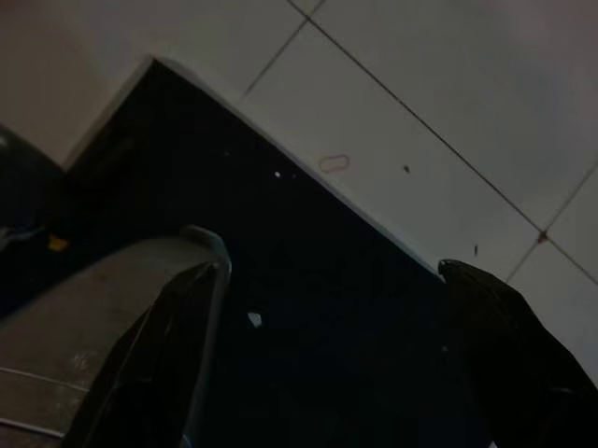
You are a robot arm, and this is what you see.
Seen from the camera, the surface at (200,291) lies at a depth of 9.5 cm.
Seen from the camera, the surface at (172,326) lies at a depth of 7.7 cm.
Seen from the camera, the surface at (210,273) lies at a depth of 11.1 cm.
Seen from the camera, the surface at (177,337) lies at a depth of 7.7 cm.
